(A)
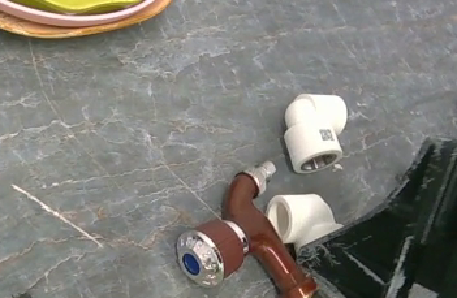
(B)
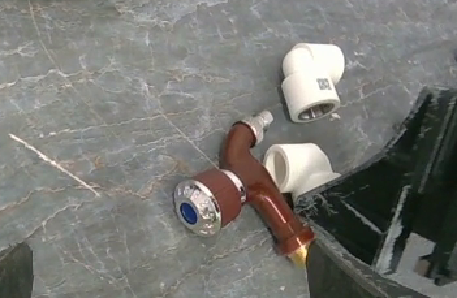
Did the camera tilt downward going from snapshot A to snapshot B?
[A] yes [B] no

A

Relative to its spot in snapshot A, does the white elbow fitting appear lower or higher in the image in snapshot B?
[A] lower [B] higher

B

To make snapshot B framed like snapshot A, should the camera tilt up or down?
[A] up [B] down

A

